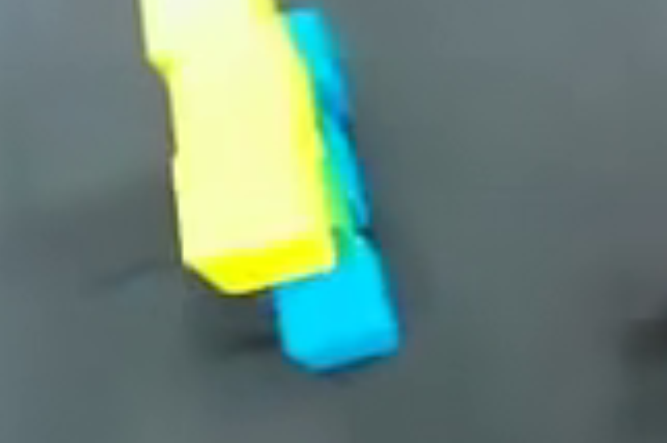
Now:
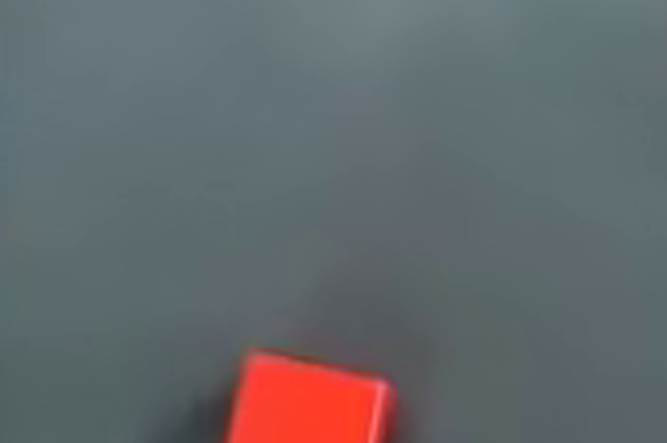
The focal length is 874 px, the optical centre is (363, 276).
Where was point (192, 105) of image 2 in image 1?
[604, 87]
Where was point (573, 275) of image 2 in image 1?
out of view
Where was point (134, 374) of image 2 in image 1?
[598, 290]
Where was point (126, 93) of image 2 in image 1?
[548, 80]
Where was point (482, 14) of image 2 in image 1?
out of view
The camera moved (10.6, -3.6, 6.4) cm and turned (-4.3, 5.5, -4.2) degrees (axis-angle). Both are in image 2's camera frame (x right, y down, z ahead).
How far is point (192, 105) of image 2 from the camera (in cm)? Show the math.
Match in image 1: (604, 87)
Lens distortion: too large to triangulate
Estimated depth ≈ 22.5 cm
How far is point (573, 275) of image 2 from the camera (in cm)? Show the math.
Match in image 1: out of view, so can't triangulate
Estimated depth ≈ 20.9 cm
